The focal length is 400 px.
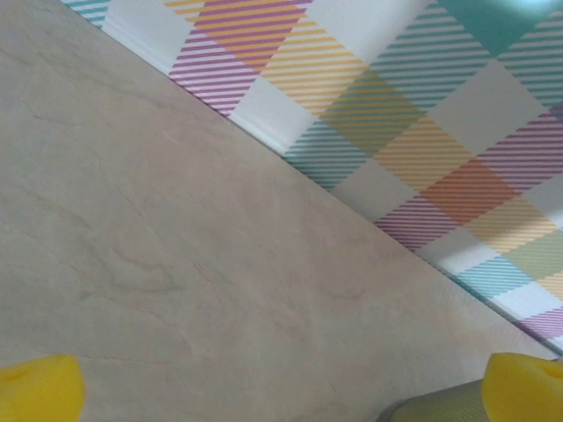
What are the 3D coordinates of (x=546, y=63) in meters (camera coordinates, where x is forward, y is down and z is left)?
(0.395, -0.144, -0.259)

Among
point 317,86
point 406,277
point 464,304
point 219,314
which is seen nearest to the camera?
point 219,314

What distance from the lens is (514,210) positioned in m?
0.533

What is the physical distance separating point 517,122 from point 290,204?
27.3cm

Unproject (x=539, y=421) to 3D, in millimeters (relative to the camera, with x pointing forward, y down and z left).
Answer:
(74, 40, -49)

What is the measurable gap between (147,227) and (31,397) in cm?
31.7

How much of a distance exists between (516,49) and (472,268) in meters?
0.353

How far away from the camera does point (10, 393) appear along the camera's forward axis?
6.9 cm

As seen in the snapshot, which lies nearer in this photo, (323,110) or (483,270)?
(323,110)

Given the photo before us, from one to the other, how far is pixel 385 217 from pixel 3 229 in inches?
18.33

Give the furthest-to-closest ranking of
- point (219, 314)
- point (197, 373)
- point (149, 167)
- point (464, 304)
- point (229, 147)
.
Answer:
point (464, 304) > point (229, 147) > point (149, 167) > point (219, 314) > point (197, 373)

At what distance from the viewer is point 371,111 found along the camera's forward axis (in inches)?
18.59

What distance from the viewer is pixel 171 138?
0.449 m

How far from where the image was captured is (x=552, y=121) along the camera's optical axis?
435 millimetres

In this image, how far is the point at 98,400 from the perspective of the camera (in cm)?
28.8

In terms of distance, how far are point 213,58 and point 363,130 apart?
0.196m

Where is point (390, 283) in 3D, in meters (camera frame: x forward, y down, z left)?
(0.544, 0.100, -0.148)

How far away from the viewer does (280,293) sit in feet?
1.413

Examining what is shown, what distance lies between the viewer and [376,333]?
0.484m

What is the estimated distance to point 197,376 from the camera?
337 mm

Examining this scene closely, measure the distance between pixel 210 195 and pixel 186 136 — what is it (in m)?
0.078

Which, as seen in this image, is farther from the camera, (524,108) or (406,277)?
(406,277)

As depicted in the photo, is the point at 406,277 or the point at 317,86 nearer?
the point at 317,86
